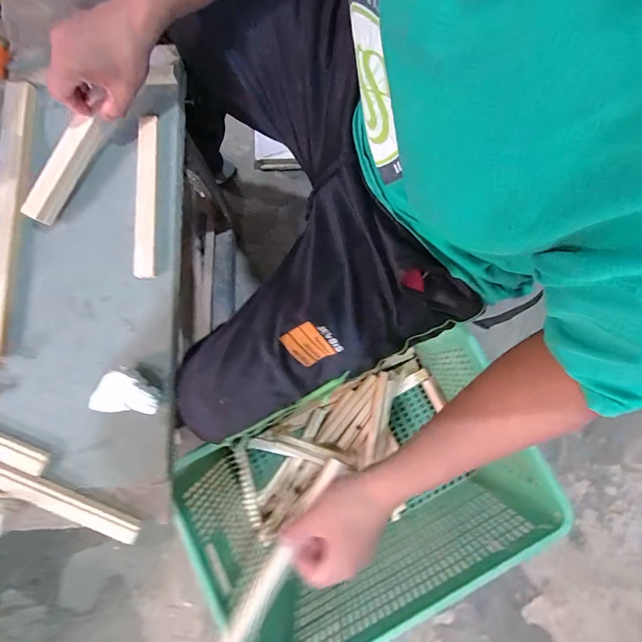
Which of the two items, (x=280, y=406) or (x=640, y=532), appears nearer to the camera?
(x=280, y=406)

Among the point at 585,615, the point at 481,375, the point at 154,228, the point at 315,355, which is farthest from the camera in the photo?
the point at 585,615

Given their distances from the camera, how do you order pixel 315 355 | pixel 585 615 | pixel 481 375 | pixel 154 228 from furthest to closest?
1. pixel 585 615
2. pixel 154 228
3. pixel 315 355
4. pixel 481 375

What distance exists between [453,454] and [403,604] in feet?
1.472

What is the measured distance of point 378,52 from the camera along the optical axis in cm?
27.4

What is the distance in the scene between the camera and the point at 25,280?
443 mm

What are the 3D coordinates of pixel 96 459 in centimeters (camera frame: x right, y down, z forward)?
(-28.2, 17.5, 41.9)

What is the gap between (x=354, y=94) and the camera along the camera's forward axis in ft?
1.328

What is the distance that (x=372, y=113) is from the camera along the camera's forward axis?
1.050 ft

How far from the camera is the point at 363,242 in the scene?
39.5cm

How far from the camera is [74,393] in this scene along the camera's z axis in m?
0.426

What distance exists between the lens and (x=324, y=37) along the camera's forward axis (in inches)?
16.84

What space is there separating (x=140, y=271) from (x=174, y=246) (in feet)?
0.180

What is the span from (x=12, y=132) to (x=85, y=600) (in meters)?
1.028

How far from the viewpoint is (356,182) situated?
406mm

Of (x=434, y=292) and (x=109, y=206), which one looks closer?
(x=434, y=292)

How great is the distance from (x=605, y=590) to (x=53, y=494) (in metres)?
1.193

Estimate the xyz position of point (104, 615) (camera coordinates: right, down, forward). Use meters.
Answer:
(-0.539, 0.733, 0.828)

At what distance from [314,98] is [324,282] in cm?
25.4

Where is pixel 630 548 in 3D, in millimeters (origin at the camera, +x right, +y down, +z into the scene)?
(795, 583, 855)

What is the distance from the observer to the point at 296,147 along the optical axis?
48.6 centimetres

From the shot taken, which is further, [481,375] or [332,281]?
[332,281]

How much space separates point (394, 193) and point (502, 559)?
626mm
